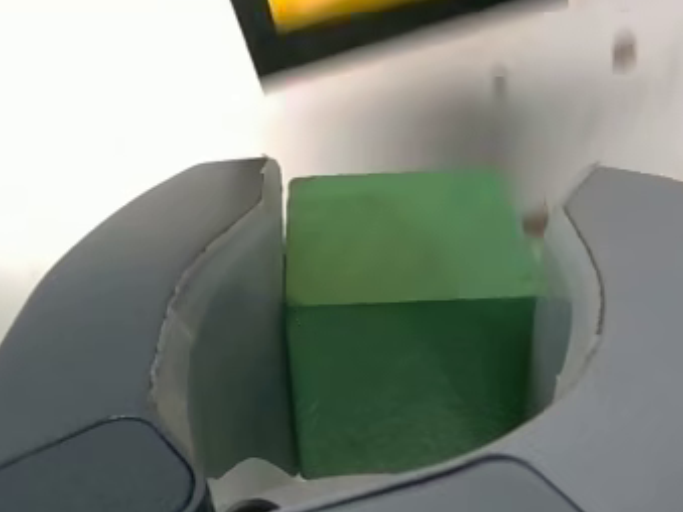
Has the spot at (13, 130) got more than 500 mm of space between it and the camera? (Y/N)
N
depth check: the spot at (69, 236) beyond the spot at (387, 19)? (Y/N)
Y
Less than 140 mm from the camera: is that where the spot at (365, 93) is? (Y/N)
N
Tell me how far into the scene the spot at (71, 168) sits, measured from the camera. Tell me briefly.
Roughly 267 mm from the viewpoint.
